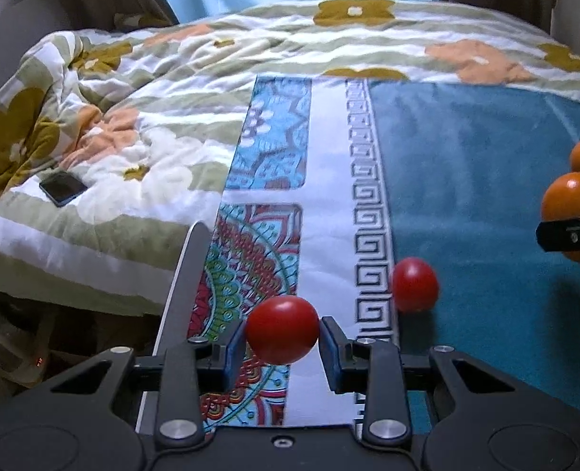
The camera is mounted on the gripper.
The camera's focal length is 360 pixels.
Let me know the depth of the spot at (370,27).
37.3 inches
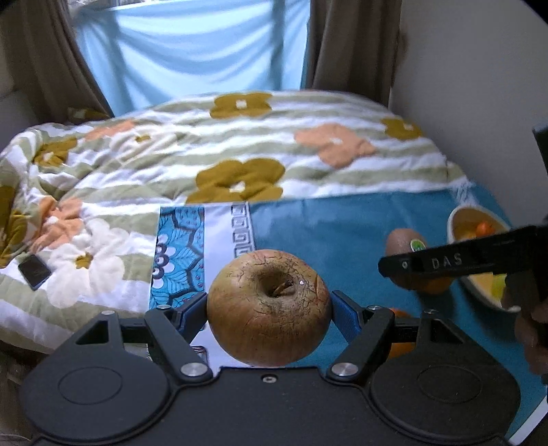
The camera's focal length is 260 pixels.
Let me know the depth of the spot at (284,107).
40.5 inches
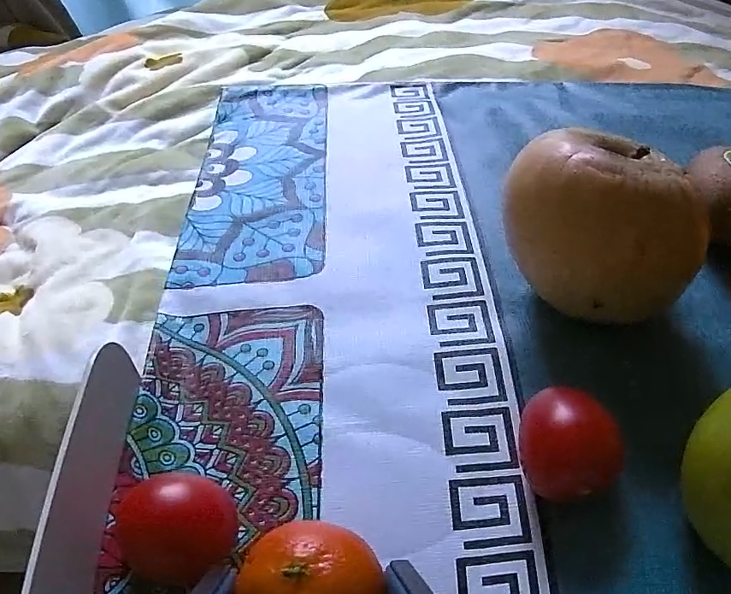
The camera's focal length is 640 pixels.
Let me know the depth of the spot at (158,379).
8.7 inches
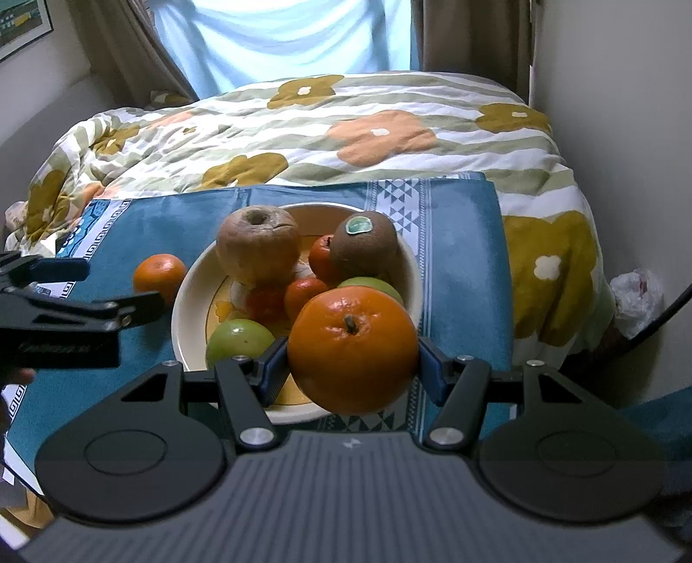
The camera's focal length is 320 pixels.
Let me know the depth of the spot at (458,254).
11.2 inches
